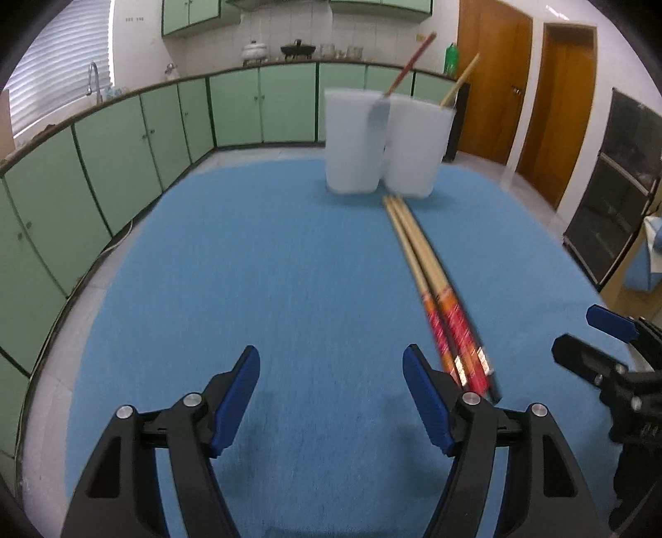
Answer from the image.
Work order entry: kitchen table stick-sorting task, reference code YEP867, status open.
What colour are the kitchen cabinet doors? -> The kitchen cabinet doors are pale green.
Looking at this photo, what's the depth of the blue mat at (x=290, y=269)? -> 20.4 cm
Who is nearer to the camera, the white two-compartment holder at (x=381, y=141) or the spot at pixel (x=250, y=311)? -> the spot at pixel (x=250, y=311)
Give the depth of the spot at pixel (x=201, y=426) relative to the camera. -> 6.3 cm
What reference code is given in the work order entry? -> YEP867
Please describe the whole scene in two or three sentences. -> A blue-covered table stands in a kitchen, with white containers holding sticks at its far end and several long sticks with red patterned ends lying in front of them. Black gripper fingers with blue pads reach in from the bottom of the view, and another black arm is visible at the right. Behind the table are green cabinets, a tiled wall and brown wooden doors.
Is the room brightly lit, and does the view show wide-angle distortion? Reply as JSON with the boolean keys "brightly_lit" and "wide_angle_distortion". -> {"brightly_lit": true, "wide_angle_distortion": true}
how far away is the spot at pixel (x=474, y=346) from the camera in this shot -> 15.1 cm
